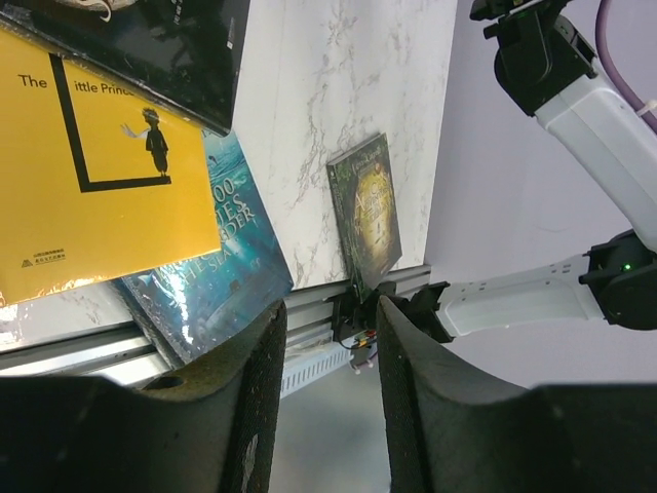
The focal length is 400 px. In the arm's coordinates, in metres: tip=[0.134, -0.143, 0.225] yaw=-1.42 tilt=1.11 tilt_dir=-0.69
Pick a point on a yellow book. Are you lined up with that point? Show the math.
Yellow book: pixel (106, 195)
Spot straight below the gripper: (94, 243)
Offset right in the picture ≈ 0.013 m
Offset up in the picture ≈ 0.027 m
Picture right, in the arm's axes = (cos(yaw), sin(yaw)) = (cos(-1.42), sin(-1.42)) = (0.150, -0.989)
Picture up, in the arm's axes = (-sin(yaw), cos(yaw)) = (0.989, 0.150)
Move = offset right * picture right + offset up * picture up = 0.013 * (0.150, -0.989) + 0.027 * (0.989, 0.150) = (0.029, -0.009) m
New position = tip + move = (0.134, -0.143) + (0.029, -0.009) = (0.163, -0.152) m
Length of the move = sqrt(0.029^2 + (-0.009)^2) = 0.030 m
Lined up (within 0.02 m)? 0.030 >= 0.02, so no
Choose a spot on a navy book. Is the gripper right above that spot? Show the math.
Navy book: pixel (192, 303)
Spot straight below the gripper: (94, 243)
Offset right in the picture ≈ 0.080 m
Offset up in the picture ≈ -0.070 m
Picture right, in the arm's axes = (cos(yaw), sin(yaw)) = (cos(-1.42), sin(-1.42)) = (0.150, -0.989)
Picture up, in the arm's axes = (-sin(yaw), cos(yaw)) = (0.989, 0.150)
Move = offset right * picture right + offset up * picture up = 0.080 * (0.150, -0.989) + (-0.070) * (0.989, 0.150) = (-0.057, -0.090) m
New position = tip + move = (0.134, -0.143) + (-0.057, -0.090) = (0.077, -0.233) m
Length of the move = sqrt((-0.057)^2 + (-0.090)^2) = 0.107 m
Lined up (within 0.02 m)? 0.107 >= 0.02, so no
